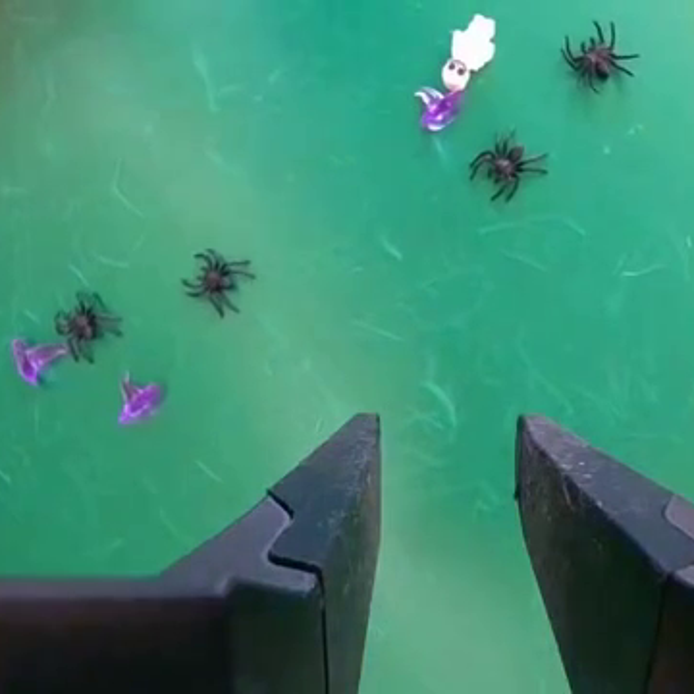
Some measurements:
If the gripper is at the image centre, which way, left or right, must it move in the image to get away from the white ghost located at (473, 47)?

left

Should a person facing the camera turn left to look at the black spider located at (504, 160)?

yes

